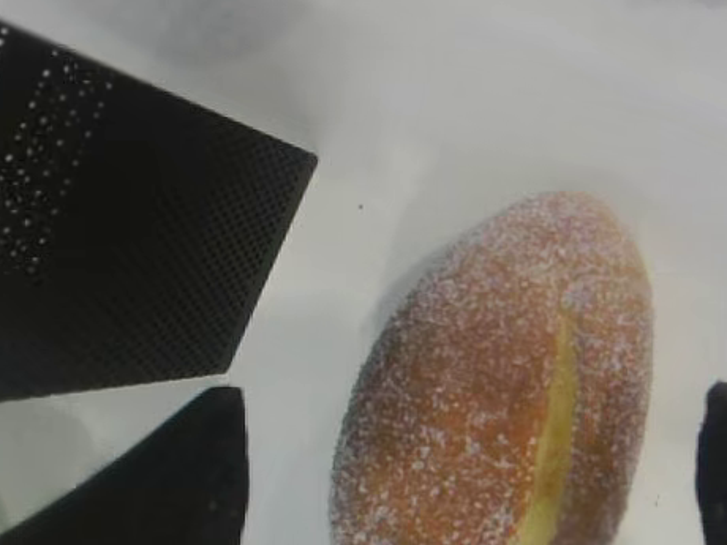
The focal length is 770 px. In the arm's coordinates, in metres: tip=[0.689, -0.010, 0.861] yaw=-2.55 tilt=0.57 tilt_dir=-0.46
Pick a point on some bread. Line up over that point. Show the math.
Bread: pixel (493, 417)
Spot straight below the gripper: (512, 420)
Gap right in the picture ≈ -0.004 m
Gap up in the picture ≈ 0.000 m
Picture right, in the arm's axes = (cos(yaw), sin(yaw)) = (cos(-2.55), sin(-2.55)) = (-0.830, -0.558)
Picture up, in the arm's axes = (-sin(yaw), cos(yaw)) = (0.558, -0.830)
Move = gap right · picture right + gap up · picture up = -0.004 · (-0.830, -0.558) + 0.000 · (0.558, -0.830) = (0.003, 0.002) m
Goal = tip + move = (0.689, -0.010) + (0.003, 0.002) = (0.692, -0.008) m
Length of the move = √(0.003² + 0.002²) = 0.004 m
Lined up already (within 0.02 m)? 0.004 < 0.02, so yes
